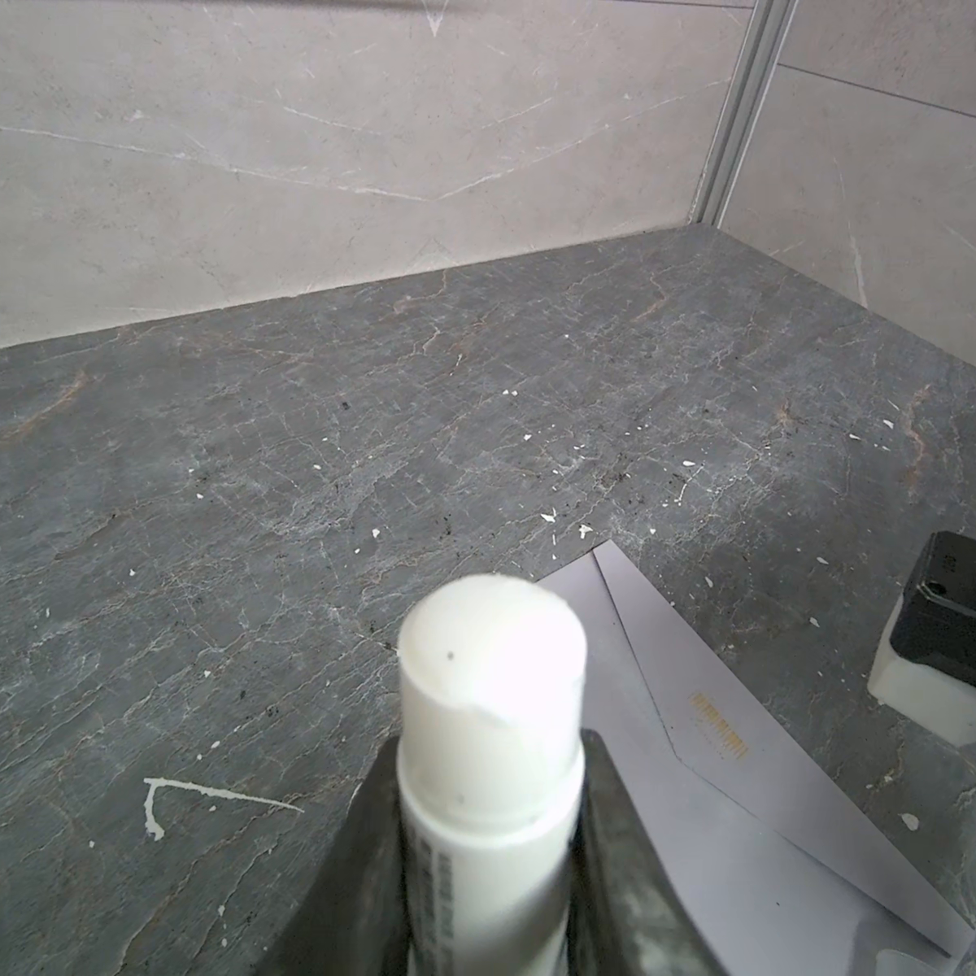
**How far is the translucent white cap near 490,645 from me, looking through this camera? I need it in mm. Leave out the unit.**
62

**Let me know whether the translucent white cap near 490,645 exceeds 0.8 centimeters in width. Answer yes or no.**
Yes

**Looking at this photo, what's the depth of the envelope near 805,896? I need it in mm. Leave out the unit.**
225

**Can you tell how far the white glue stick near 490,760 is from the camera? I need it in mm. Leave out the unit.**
59

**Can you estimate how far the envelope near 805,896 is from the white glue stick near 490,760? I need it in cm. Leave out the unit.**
25.1

